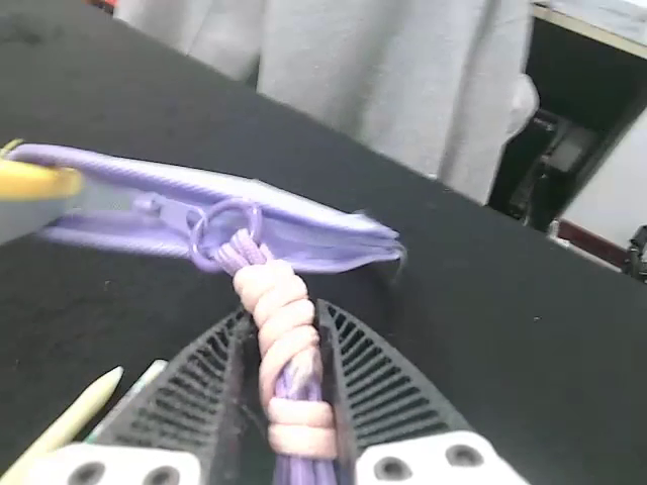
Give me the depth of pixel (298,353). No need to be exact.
0.12 m
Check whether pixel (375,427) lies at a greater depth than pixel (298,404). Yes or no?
No
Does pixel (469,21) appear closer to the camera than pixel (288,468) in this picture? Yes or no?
No
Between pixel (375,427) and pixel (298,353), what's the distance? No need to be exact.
0.04 m
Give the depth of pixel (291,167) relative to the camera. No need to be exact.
0.39 m
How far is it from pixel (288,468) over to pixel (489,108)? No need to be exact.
0.54 m
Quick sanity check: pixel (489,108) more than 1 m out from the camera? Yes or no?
No
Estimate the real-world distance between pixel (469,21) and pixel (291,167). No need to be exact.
0.25 m
